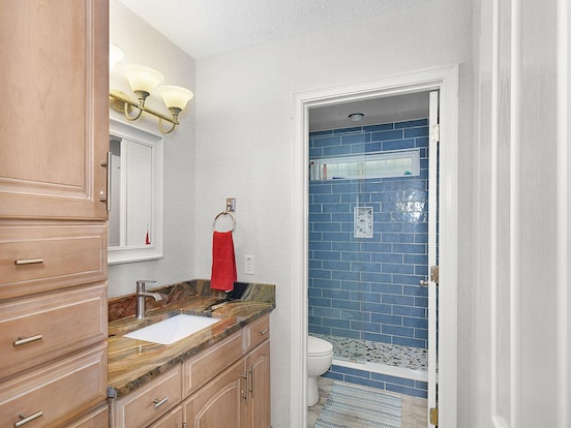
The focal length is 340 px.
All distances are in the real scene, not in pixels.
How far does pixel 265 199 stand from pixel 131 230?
0.80 meters

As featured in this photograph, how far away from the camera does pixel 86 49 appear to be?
967 mm

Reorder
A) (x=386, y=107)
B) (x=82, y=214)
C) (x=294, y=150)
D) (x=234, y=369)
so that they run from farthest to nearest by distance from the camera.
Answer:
(x=386, y=107)
(x=294, y=150)
(x=234, y=369)
(x=82, y=214)

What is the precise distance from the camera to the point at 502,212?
0.62 meters

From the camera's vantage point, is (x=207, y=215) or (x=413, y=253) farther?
(x=413, y=253)

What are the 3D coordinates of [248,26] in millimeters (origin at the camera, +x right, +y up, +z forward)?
(-215, 1092, 1984)

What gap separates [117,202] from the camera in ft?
5.79

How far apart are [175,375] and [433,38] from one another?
1.99 m

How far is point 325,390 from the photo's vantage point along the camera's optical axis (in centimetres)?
276

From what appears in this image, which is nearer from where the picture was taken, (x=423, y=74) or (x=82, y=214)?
(x=82, y=214)

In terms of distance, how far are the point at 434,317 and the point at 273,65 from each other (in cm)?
172

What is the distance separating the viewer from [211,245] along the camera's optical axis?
7.55 ft

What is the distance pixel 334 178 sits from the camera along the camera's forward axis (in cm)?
361

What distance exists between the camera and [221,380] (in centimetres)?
158

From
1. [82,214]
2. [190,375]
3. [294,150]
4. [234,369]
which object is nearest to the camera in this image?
[82,214]

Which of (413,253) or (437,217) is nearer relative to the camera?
(437,217)

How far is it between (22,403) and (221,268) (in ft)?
4.34

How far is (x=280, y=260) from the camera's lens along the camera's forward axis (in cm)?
210

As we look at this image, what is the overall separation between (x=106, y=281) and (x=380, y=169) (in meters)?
2.90

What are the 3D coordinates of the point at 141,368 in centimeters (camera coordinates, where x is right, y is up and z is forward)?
(-49, -52, 114)

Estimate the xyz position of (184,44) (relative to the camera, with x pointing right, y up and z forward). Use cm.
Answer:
(-65, 109, 217)

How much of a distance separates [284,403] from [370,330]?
1602mm

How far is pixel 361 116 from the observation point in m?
3.20
